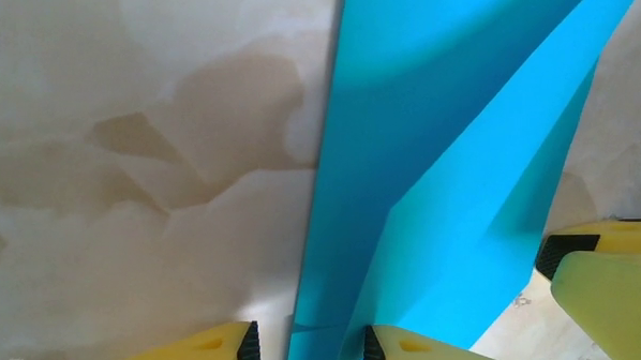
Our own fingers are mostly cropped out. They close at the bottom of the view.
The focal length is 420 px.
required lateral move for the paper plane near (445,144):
right
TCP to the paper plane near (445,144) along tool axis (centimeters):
2.9
